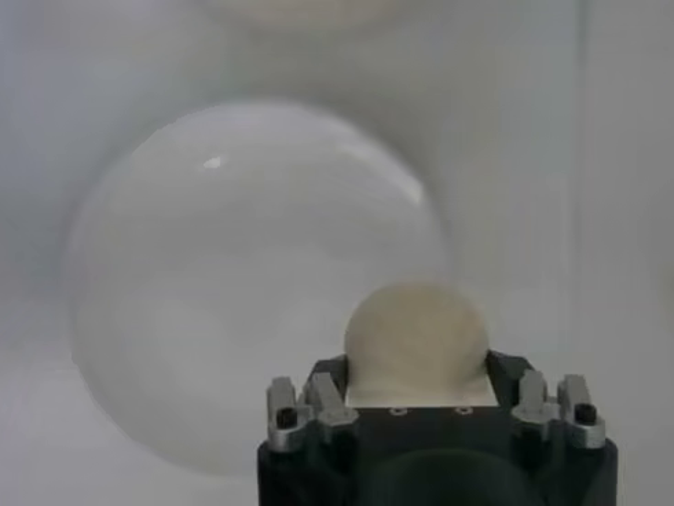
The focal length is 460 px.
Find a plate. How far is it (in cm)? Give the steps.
Pixel: (233, 263)
Edge pixels: (99, 402), (367, 136)
Span in pixels = √((367 − 99)² + (402 − 136)²) = 378 px
Actual span ≈ 30.9 cm
Depth = focal length × actual span ÷ span in pixels = 460 × 30.9 ÷ 378 = 37.6 cm
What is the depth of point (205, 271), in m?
0.38
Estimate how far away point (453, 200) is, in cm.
46.7
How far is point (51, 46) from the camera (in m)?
0.34
